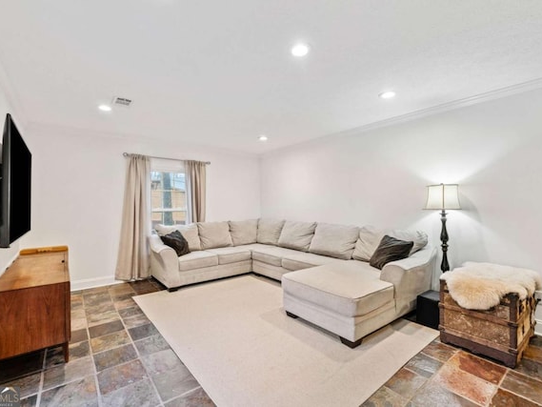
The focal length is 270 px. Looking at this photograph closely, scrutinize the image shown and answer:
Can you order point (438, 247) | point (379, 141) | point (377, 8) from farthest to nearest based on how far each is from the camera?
point (379, 141) → point (438, 247) → point (377, 8)

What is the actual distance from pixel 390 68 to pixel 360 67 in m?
0.26

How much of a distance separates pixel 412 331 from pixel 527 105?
8.12ft

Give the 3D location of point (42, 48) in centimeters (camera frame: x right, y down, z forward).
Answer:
(-167, -113, 190)

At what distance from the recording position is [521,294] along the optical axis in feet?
6.90

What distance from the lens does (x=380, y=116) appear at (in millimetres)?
3594

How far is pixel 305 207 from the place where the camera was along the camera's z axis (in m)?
5.05

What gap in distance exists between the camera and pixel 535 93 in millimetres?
2642

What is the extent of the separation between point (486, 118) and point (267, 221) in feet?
12.0

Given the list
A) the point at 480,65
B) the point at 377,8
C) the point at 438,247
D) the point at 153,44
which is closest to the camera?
the point at 377,8

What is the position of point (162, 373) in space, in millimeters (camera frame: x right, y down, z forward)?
(-821, 1277, 1993)

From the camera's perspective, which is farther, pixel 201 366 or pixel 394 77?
pixel 394 77

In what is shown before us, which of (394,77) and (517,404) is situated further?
(394,77)

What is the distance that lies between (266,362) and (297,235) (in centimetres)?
260

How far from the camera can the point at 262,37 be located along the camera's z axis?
183 cm

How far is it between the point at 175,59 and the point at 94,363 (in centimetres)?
250

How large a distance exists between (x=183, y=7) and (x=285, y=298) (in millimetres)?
2679

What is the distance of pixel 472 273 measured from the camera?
244 centimetres

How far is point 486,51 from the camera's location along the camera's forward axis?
6.84ft

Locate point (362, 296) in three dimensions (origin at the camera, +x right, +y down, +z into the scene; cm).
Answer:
(79, 81, 236)

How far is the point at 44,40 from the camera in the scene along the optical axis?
1809 millimetres

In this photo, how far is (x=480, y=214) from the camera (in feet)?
9.76

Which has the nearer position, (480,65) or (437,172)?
(480,65)
